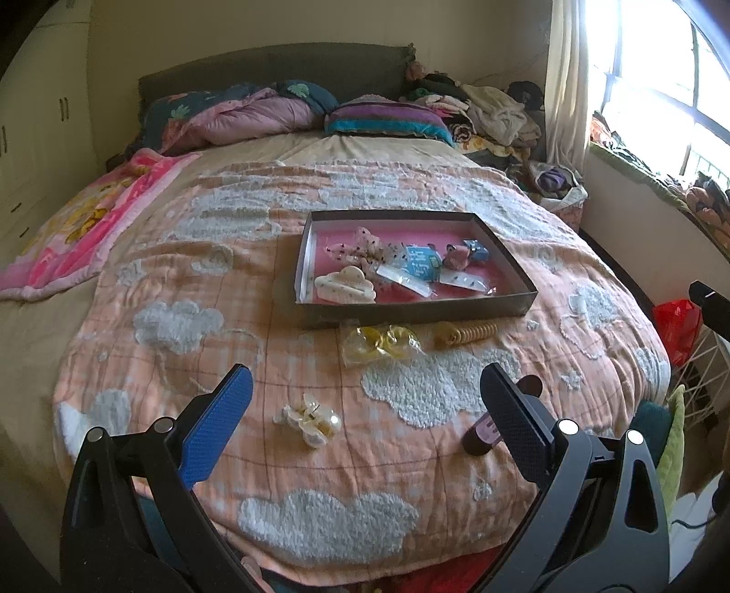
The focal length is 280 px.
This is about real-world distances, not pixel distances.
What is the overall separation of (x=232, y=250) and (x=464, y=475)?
419mm

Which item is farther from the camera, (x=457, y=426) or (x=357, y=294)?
(x=357, y=294)

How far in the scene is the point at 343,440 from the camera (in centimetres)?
22.5

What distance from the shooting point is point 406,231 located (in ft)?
1.580

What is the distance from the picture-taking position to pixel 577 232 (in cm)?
146.0

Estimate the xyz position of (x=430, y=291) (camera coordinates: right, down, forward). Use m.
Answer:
(0.084, 0.001, 0.348)

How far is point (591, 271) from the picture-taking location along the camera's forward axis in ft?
1.425

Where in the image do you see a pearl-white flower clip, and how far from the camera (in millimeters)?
(313, 420), 220 millimeters

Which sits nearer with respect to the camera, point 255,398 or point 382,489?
point 382,489

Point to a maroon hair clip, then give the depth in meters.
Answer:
[484,434], 0.212 meters

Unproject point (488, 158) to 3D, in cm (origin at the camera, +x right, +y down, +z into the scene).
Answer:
(82.2, -87.1, 157.8)

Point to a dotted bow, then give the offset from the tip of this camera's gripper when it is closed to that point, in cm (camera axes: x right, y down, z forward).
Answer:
[361, 247], offset (-0.4, -9.5, 25.7)

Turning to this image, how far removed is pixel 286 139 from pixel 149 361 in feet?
3.750

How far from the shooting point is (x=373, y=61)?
1564 mm

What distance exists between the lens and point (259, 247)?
42.4 centimetres

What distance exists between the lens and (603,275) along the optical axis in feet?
1.418

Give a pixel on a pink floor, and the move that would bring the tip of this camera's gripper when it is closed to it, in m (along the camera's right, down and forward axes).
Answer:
(483, 273), offset (0.180, -0.060, 0.264)

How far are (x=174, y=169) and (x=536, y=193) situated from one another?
178.6 cm

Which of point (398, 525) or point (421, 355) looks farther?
point (421, 355)

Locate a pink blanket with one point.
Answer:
[82, 224]

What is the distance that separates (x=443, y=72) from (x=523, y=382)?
2417 mm

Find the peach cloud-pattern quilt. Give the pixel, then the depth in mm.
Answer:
(228,329), 299 mm

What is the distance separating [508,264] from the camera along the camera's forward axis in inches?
15.16
